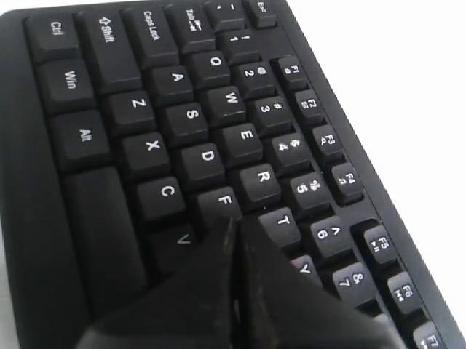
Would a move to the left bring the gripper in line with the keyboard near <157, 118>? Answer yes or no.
Yes
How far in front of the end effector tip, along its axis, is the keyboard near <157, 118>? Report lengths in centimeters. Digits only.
3.8
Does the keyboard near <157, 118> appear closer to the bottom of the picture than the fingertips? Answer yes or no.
No
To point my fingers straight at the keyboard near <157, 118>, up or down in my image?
up
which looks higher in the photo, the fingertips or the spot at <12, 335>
The fingertips
